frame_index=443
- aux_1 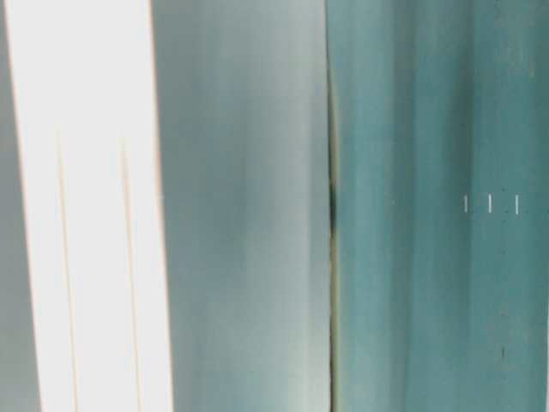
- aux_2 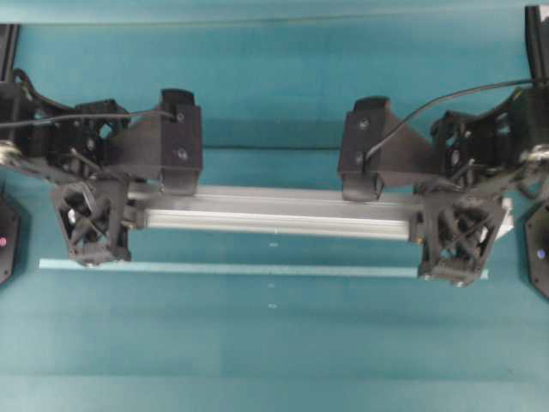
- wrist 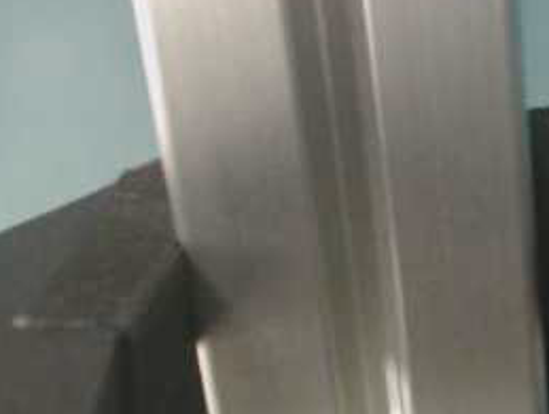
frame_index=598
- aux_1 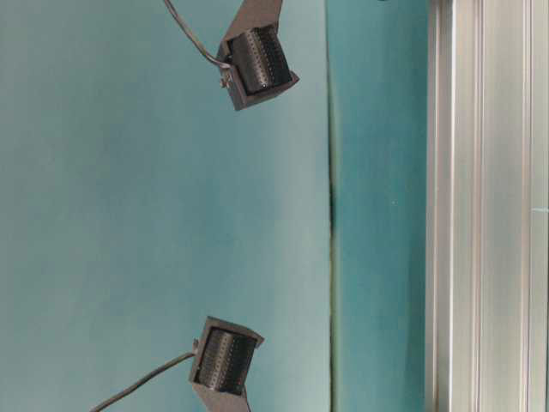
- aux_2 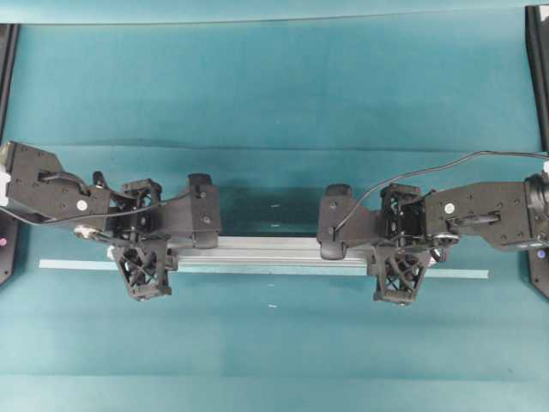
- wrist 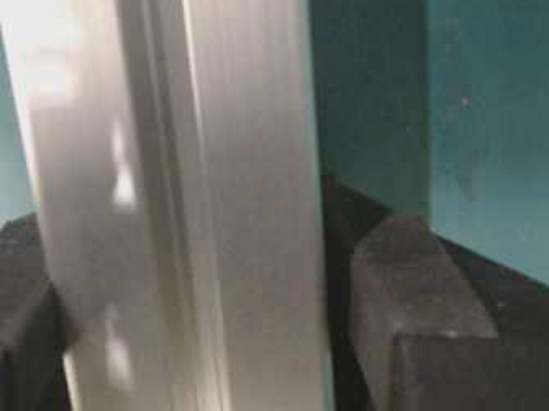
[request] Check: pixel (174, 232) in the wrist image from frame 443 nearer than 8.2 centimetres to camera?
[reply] No.
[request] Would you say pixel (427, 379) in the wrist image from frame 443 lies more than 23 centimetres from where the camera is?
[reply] No.
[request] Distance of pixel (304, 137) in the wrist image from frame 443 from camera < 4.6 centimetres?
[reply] No.
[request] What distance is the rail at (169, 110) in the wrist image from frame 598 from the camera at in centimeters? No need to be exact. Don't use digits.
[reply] Eleven centimetres.
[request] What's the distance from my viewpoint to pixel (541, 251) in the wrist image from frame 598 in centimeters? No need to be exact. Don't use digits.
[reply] Eighteen centimetres.
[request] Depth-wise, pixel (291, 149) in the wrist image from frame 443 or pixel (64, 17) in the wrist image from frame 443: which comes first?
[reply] Pixel (291, 149) in the wrist image from frame 443.
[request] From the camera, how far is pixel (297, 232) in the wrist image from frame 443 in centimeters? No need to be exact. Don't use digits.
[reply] Twelve centimetres.
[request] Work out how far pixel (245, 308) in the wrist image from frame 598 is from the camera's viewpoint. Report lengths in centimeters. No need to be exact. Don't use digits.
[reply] Twelve centimetres.
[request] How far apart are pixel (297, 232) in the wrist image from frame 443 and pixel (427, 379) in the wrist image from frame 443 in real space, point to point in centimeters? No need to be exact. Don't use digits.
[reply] Two centimetres.
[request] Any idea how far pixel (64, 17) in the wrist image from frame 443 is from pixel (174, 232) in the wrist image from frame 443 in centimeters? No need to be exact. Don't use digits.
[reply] Thirty centimetres.
